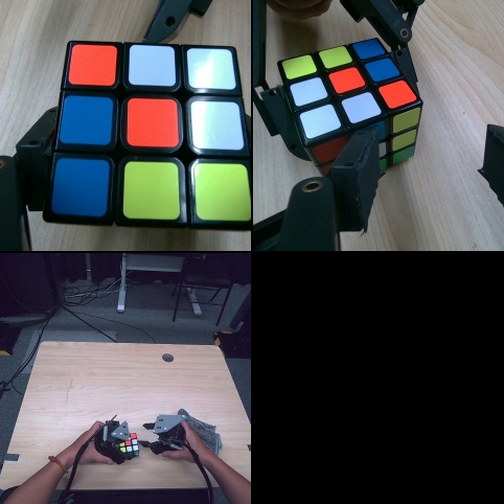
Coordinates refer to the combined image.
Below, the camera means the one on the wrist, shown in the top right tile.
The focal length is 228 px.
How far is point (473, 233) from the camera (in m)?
0.136
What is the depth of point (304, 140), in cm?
7.8
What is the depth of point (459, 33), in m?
0.231
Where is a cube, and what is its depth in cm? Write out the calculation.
Pixel: (348, 98)
Edges: (295, 124), (417, 93)
Size in the image = sqrt((417 - 295)^2 + (124 - 93)^2) = 126 px
True size ≈ 4.8 cm
Distance from the camera = focal length * true size / size in the image = 228 * 4.8 / 126 = 8.7 cm
